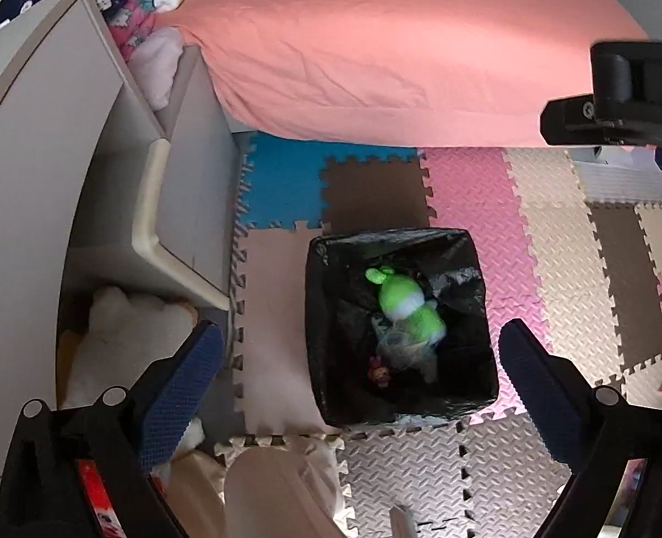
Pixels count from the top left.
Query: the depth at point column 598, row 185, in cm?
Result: 92.4 centimetres from the camera.
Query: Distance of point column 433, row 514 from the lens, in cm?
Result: 65.1 centimetres from the camera.
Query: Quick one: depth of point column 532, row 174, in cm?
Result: 92.4 centimetres, roughly.
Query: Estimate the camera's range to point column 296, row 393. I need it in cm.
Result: 77.4 centimetres from the camera.
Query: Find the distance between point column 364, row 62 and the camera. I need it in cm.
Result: 64.9 centimetres.
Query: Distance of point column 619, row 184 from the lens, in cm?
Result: 92.9 centimetres, roughly.
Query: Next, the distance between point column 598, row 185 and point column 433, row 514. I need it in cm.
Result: Roughly 119.3 centimetres.
